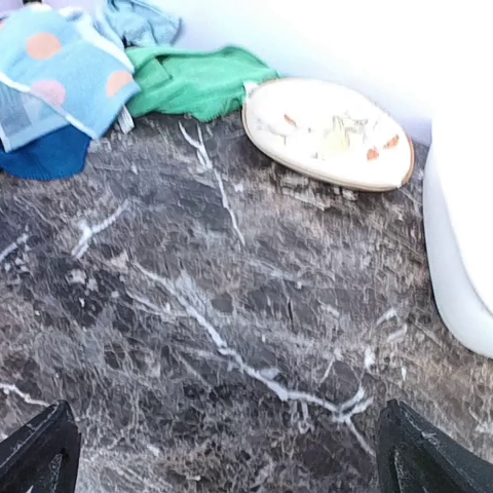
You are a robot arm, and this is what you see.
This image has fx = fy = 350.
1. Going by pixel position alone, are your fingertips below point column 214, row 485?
No.
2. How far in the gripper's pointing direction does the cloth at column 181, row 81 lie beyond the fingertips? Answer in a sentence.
Projected onto the approach axis, the distance from the fingertips to the cloth at column 181, row 81 comes to 339 millimetres.
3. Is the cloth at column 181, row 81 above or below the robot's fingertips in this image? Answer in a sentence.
The cloth at column 181, row 81 appears above the robot's fingertips in the image.
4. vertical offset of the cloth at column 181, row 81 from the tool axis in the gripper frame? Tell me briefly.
The gripper should go 98 millimetres up.
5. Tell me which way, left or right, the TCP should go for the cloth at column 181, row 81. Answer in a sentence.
To center on the cloth at column 181, row 81, the arm must translate left.
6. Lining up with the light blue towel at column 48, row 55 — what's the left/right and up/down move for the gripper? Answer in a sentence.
To point right at the light blue towel at column 48, row 55, I need to shift 207 millimetres to the left and 144 millimetres up.
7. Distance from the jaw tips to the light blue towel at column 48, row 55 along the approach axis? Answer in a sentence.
Looking down the gripper's axis, the fingertips are behind the light blue towel at column 48, row 55 by 331 millimetres.
